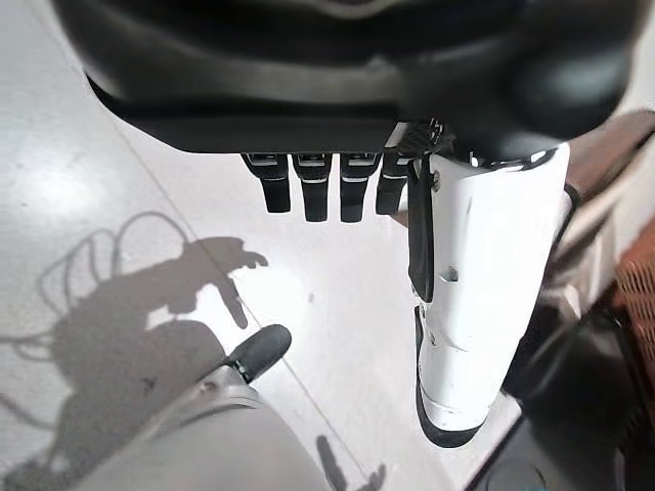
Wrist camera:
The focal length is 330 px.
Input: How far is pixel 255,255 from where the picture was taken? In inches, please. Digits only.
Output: 24.1
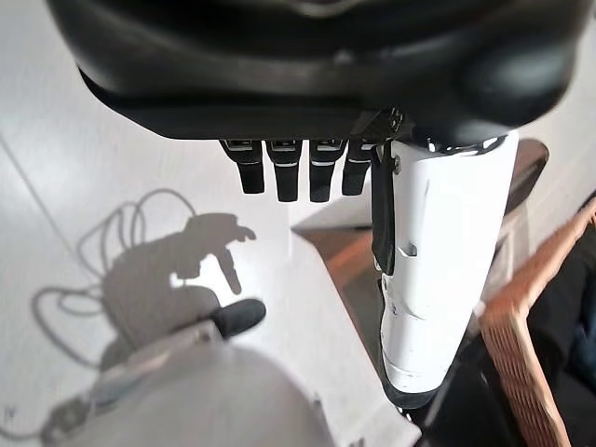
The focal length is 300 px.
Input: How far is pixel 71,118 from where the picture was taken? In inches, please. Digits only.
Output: 22.1
